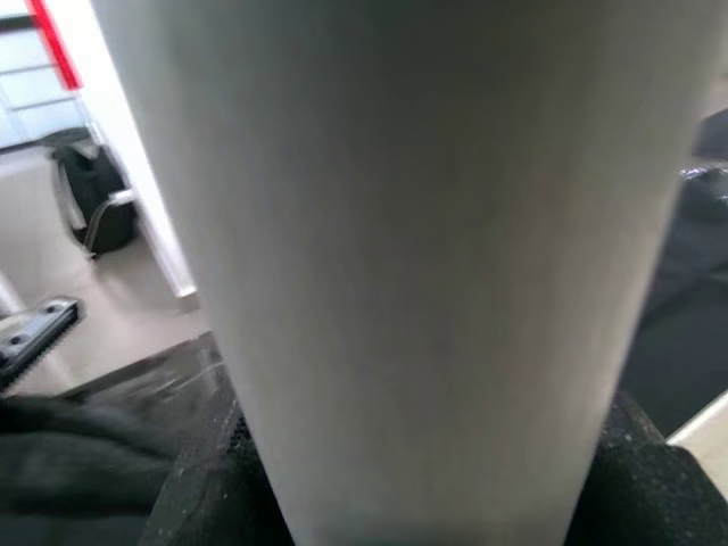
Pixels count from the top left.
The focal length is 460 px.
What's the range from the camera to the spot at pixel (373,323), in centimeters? Approximately 4.6 centimeters.
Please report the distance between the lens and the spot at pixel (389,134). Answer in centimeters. Estimated at 3.8 centimeters.
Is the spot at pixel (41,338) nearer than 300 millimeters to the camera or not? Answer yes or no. yes
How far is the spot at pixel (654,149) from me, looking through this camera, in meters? Estimated at 0.040 meters.
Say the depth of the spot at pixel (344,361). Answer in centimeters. 4.9 centimeters.
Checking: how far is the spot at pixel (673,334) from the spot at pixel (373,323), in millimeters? Around 263 millimeters.
